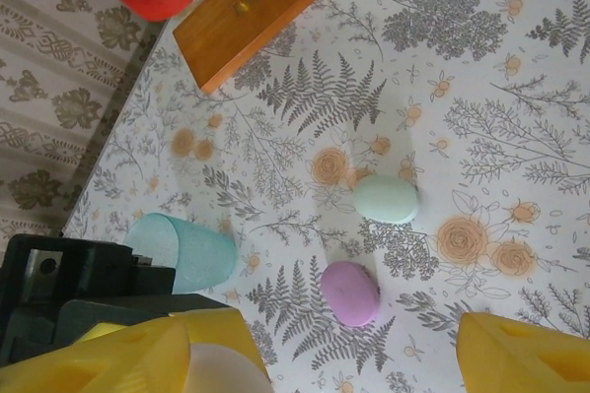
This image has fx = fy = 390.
(1) For someone looking through this camera's viewfinder, is the blue cup on their left or right?
Solution: Left
(2) For someone standing behind the camera and looking the same way, is the blue cup to their right or left?
Solution: Left
